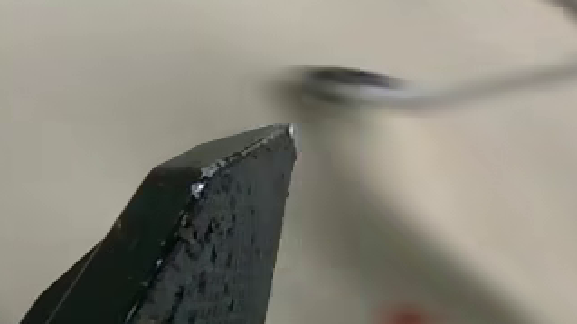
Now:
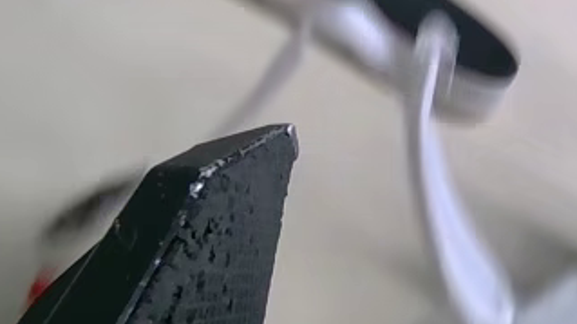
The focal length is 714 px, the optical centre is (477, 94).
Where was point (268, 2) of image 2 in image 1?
out of view
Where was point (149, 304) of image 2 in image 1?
on the gripper
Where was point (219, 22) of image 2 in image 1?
[565, 50]
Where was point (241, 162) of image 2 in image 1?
on the gripper
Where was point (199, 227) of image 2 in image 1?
on the gripper
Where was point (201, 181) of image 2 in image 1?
on the gripper
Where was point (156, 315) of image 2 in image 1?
on the gripper
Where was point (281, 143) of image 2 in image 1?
on the gripper
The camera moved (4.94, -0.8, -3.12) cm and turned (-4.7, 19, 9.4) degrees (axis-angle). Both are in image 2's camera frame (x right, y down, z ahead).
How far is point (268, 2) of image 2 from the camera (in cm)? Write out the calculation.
Same point in image 1: out of view, so can't triangulate
Estimated depth ≈ 34.2 cm
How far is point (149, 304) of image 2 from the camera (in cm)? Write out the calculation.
Same point in image 1: it moves with the camera, so can't triangulate
Estimated depth ≈ 6.0 cm
